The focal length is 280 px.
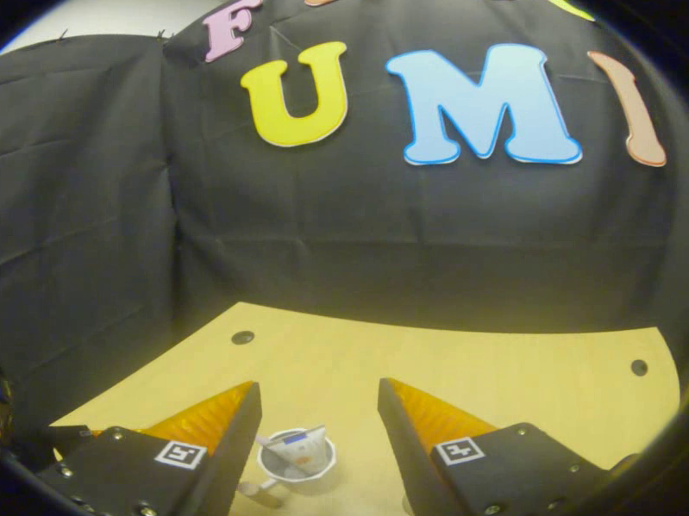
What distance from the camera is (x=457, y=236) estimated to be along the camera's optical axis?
1.788 ft

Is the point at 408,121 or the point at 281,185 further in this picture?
the point at 281,185

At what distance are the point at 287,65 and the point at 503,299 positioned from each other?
0.859 m

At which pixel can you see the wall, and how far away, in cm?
(369, 231), 63.9 cm

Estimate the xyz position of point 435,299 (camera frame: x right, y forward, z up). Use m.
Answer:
(0.210, 0.611, -0.106)

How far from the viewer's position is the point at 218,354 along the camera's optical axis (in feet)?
1.732

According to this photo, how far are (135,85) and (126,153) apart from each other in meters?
0.370

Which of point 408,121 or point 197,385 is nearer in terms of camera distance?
point 197,385

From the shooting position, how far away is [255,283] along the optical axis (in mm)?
857

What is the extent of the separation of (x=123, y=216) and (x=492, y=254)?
44.17 inches

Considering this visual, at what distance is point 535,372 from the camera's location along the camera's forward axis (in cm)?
35.8

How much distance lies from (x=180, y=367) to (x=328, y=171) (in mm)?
612

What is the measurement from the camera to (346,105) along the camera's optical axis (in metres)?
0.567

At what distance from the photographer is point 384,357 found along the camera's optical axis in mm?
483

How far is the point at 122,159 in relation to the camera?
0.710 metres

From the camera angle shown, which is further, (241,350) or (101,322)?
(101,322)

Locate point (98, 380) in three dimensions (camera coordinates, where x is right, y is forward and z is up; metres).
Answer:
(-0.939, 0.650, -0.539)

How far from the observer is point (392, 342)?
527 mm
